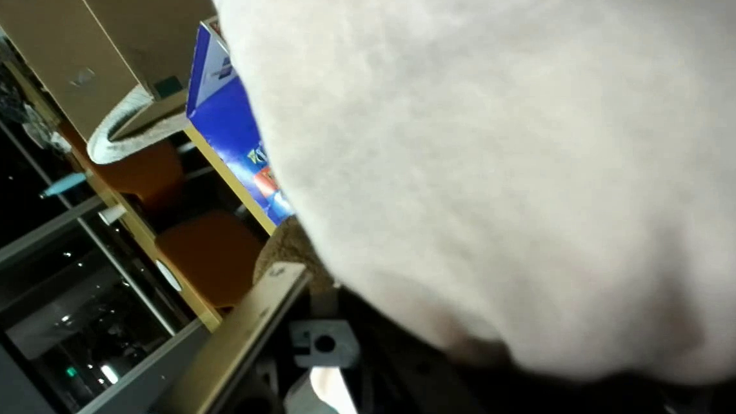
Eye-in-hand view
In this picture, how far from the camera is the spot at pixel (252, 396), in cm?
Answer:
around 8.6 centimetres
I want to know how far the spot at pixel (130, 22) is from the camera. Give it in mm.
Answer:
around 466 millimetres
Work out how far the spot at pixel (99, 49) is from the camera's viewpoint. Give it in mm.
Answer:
around 843 millimetres
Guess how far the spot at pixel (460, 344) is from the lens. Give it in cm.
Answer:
around 9.4 centimetres
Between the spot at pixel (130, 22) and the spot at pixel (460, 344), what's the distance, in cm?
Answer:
around 49.6 centimetres
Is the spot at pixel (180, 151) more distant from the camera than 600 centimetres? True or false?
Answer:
false
